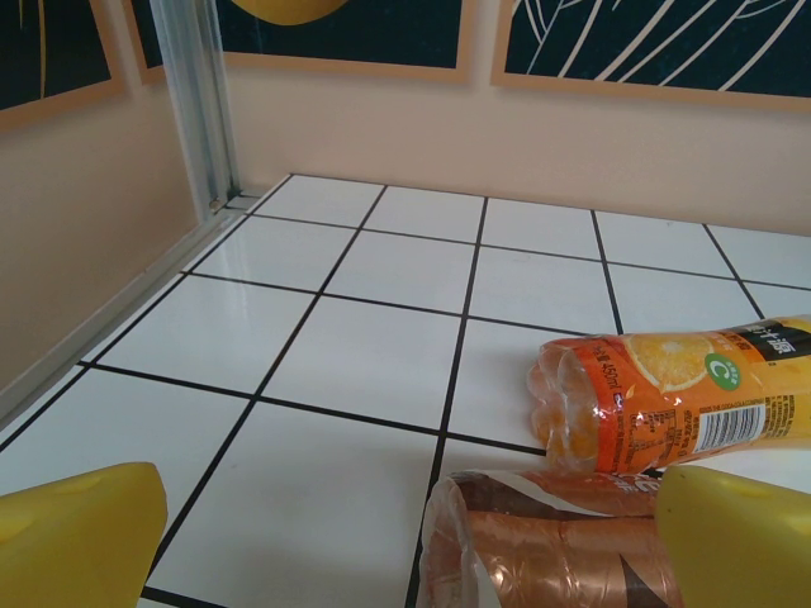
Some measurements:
(1) After a 90-degree counterclockwise rotation of the image, is the copper-labelled bottle seen at <545, 547> positioned above or below the orange-labelled bottle seen at <672, 407>?
Options: above | below
Solution: below
(2) Suppose the orange-labelled bottle seen at <672, 407> slid a tiny bit left within the picture. Would its on-screen distance from the copper-labelled bottle seen at <545, 547> grow?
Options: no | yes
Solution: no
(3) If someone viewed this photo upside down, would the copper-labelled bottle seen at <545, 547> look higher than the orange-labelled bottle seen at <672, 407> to them?
Options: yes | no
Solution: yes
(4) In a coordinate system for this image where y increases upward, would the orange-labelled bottle seen at <672, 407> get a lower y value than the copper-labelled bottle seen at <545, 547>?
Options: yes | no
Solution: no
